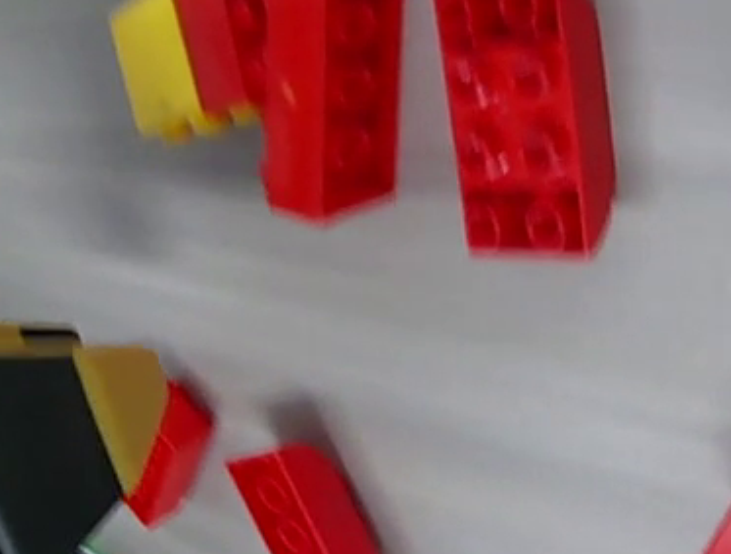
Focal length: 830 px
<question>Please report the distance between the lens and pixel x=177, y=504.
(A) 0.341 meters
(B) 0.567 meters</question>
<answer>A</answer>
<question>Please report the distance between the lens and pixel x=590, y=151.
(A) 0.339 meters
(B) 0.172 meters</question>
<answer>B</answer>
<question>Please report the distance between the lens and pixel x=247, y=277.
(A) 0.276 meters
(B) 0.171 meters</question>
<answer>A</answer>
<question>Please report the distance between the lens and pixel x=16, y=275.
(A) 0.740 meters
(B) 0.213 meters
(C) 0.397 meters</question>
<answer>C</answer>
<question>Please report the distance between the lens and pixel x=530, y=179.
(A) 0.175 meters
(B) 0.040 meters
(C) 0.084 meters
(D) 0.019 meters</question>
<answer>A</answer>
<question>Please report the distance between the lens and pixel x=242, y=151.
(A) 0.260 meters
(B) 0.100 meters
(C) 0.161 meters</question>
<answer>A</answer>
